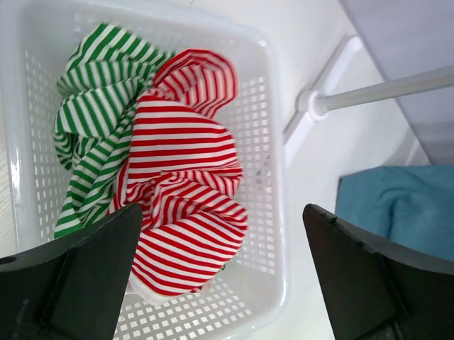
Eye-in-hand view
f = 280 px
Q1. how far left or right do the fingers have to go to be in line with the white basket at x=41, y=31
Use a full sentence.
A1. Compared with the fingertips, the white basket sits off to the side by 0.152 m left.

Q2. What's the approach distance from the fingertips to the red-striped garment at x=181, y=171? Use a full sentence.
A2. In the pointing direction, the distance still to close between the jaws and the red-striped garment is 0.100 m.

Q3. gripper has to go right for the red-striped garment?
A3. no

Q4. In the approach direction, what's the distance between the fingertips and the white basket? Use a full sentence.
A4. Along the gripper's pointing direction, the white basket lies ahead of the fingertips by 0.150 m.

